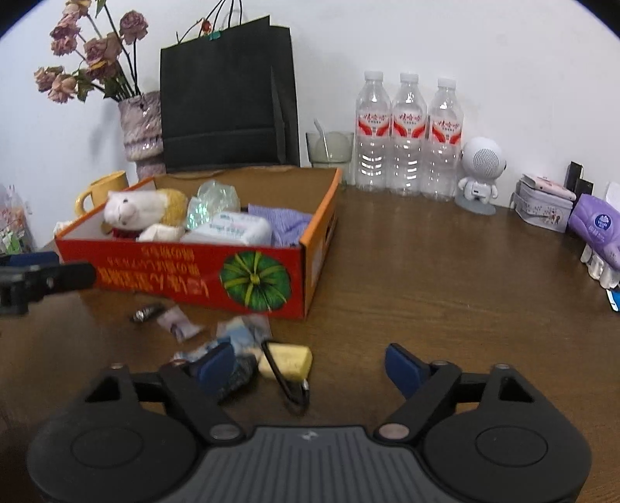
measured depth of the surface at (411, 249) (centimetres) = 33
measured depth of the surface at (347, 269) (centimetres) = 30
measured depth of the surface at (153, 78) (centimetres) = 50
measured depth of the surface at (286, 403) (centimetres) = 17
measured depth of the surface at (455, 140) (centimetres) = 40
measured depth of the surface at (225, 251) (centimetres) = 20
